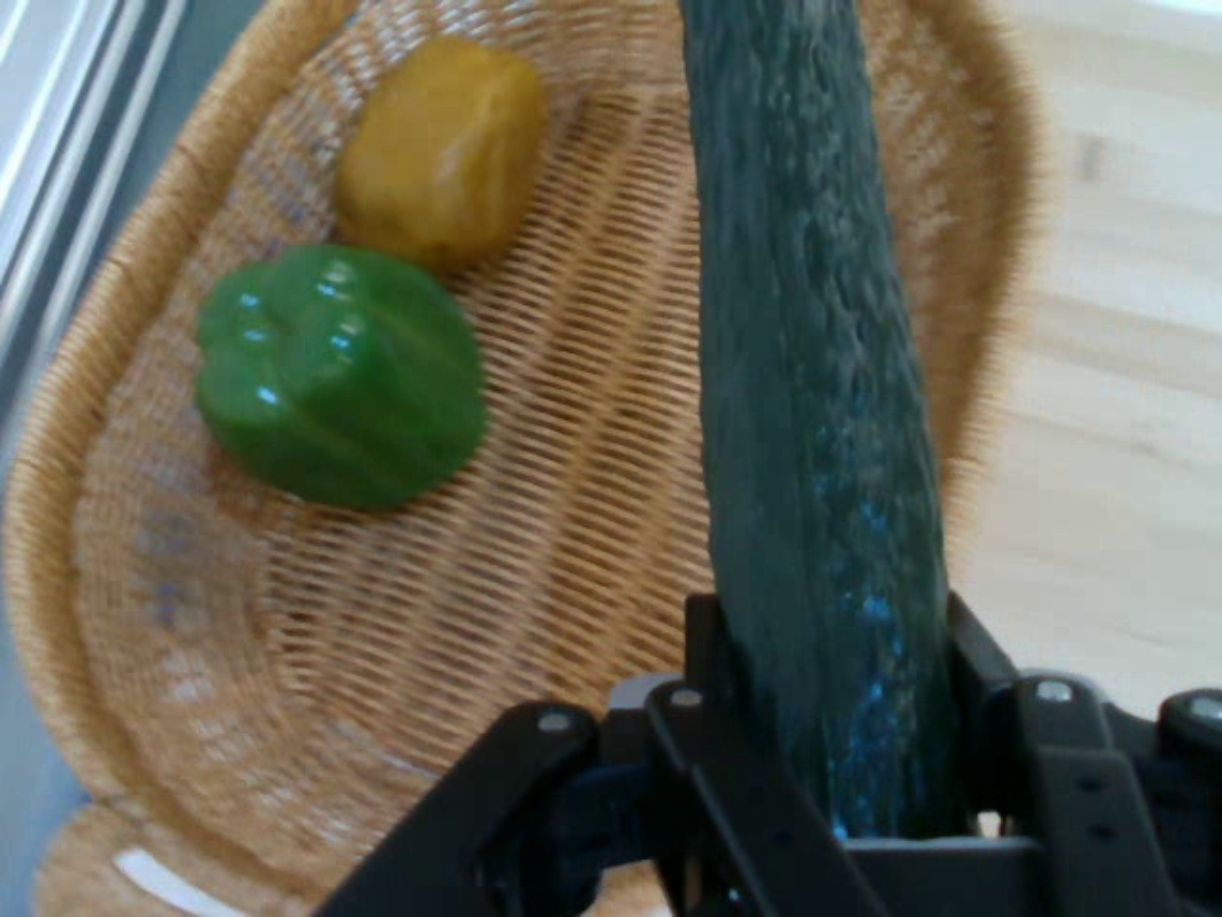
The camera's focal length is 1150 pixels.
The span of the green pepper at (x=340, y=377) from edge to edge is 8.5 centimeters.
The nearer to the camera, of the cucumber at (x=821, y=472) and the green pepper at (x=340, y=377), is the cucumber.
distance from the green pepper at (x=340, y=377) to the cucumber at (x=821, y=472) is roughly 19.6 centimeters
